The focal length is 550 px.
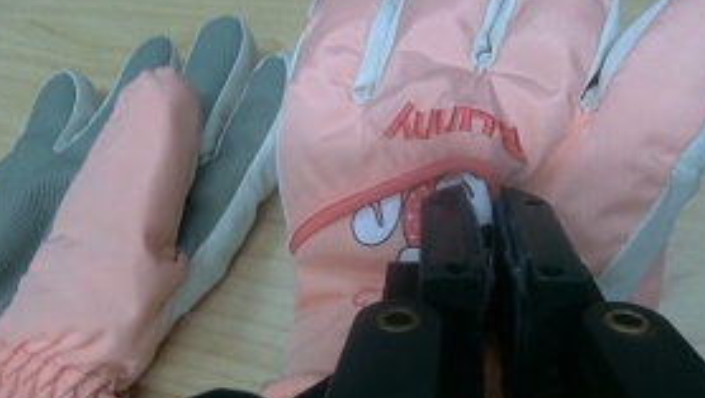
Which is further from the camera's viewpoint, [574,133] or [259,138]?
[259,138]

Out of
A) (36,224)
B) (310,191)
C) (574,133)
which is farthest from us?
(36,224)

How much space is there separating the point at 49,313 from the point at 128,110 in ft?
0.222

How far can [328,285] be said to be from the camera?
0.132 metres

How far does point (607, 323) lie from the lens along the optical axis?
0.222 feet

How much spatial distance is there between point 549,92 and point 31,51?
278 mm

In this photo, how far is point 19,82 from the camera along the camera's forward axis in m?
0.291

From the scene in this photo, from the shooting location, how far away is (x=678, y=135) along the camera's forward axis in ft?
0.363

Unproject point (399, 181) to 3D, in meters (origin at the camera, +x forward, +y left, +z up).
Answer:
(0.127, -0.011, 0.004)

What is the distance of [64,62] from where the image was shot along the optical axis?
295 millimetres

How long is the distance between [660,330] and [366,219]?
0.074 meters

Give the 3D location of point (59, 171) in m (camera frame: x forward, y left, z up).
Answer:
(0.209, 0.102, 0.010)

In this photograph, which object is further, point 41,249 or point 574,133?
point 41,249

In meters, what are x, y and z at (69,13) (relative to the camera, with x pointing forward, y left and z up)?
(0.315, 0.148, 0.098)

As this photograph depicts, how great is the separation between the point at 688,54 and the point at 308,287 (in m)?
0.103

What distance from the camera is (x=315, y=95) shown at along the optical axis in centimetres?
14.3

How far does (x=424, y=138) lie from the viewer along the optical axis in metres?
0.122

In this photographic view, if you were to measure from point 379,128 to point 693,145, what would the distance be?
7.0cm

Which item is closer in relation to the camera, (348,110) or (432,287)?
(432,287)

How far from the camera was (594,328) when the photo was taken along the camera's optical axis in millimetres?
67

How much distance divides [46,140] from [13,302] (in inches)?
3.02

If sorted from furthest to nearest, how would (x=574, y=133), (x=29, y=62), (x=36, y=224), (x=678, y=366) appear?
1. (x=29, y=62)
2. (x=36, y=224)
3. (x=574, y=133)
4. (x=678, y=366)

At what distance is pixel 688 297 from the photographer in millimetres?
180
